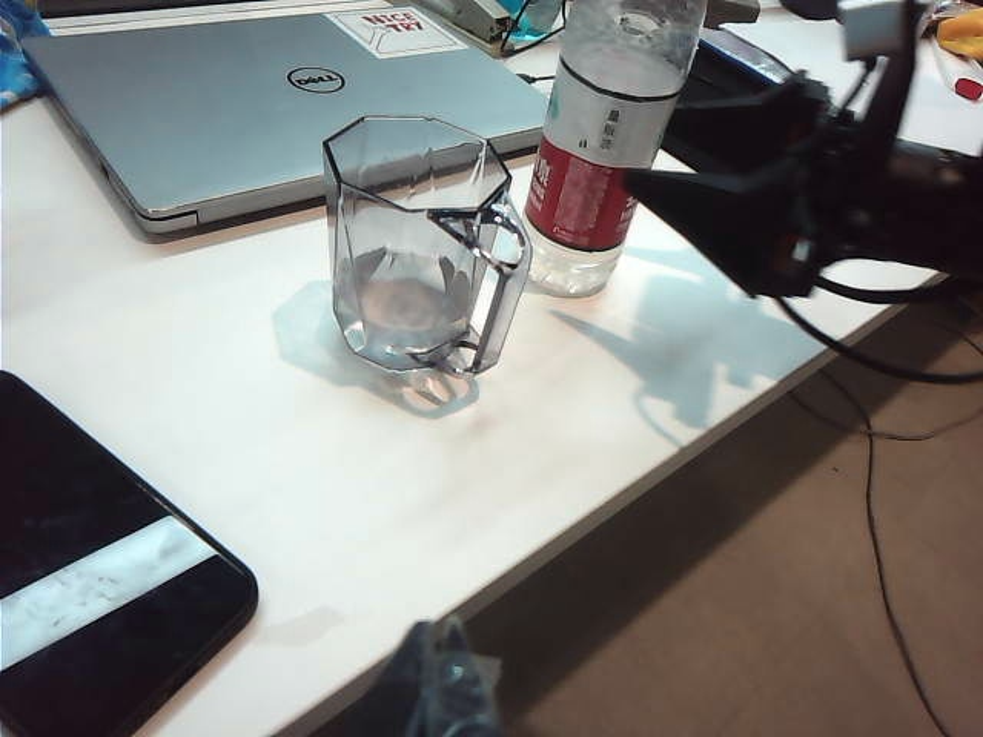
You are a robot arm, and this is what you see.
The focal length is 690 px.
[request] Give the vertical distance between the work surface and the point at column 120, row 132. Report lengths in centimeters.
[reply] 2.0
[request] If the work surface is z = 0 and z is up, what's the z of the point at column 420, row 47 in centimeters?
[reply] 1.8
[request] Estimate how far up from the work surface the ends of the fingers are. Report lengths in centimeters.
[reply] 16.6
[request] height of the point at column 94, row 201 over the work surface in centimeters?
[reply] 0.0
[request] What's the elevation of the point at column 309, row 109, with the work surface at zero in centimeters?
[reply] 1.9
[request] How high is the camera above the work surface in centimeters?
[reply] 26.1
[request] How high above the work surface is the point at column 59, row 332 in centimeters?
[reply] 0.0
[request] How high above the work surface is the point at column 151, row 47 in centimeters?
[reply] 1.9
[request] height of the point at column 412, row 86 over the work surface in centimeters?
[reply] 2.0
